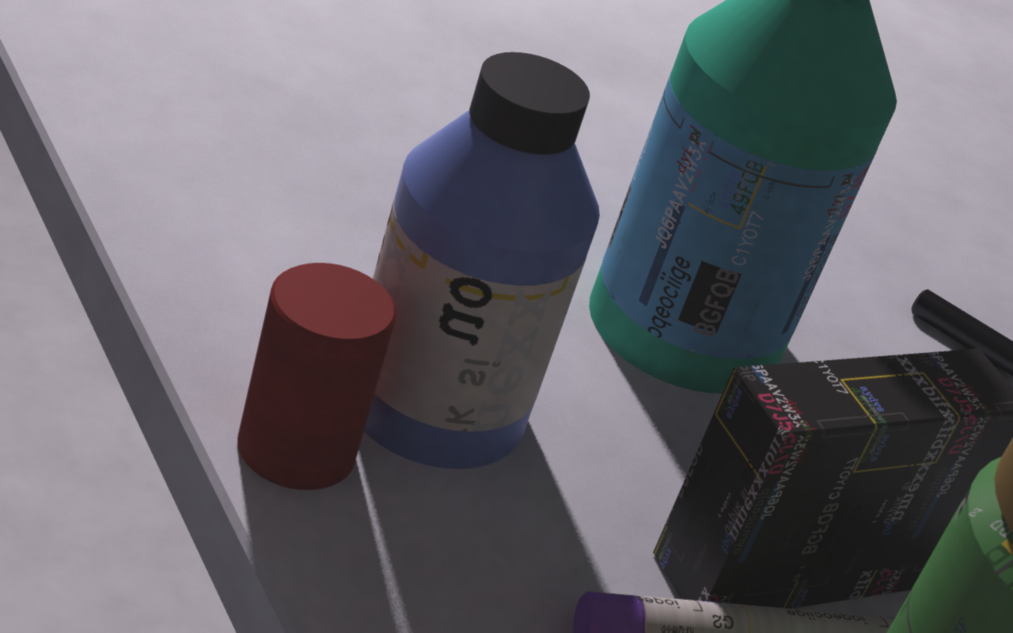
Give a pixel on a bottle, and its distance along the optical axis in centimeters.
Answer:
(483, 265), 46.8 centimeters

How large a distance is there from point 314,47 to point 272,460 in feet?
0.815

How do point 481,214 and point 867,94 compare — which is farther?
point 867,94

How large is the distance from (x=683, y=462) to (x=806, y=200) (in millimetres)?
88

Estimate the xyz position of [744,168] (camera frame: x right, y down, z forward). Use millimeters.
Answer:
(71, -44, 524)

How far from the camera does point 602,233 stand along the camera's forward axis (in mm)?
633

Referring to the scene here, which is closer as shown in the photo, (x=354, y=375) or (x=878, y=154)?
(x=354, y=375)

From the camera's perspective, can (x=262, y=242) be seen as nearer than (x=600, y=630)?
No

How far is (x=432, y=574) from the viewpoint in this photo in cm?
47.6

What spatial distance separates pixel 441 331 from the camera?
48.3 cm

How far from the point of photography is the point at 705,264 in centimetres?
54.5

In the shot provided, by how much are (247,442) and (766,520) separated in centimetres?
14.4

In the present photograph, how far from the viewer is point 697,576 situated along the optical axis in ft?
1.590

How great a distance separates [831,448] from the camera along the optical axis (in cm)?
45.7

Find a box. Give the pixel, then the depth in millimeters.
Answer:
[832, 476], 466 millimeters

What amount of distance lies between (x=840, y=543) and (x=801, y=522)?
0.83 inches

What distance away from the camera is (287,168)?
0.613 m

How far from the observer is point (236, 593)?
1.563 ft

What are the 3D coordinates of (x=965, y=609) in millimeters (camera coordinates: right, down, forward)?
(89, 57, 341)
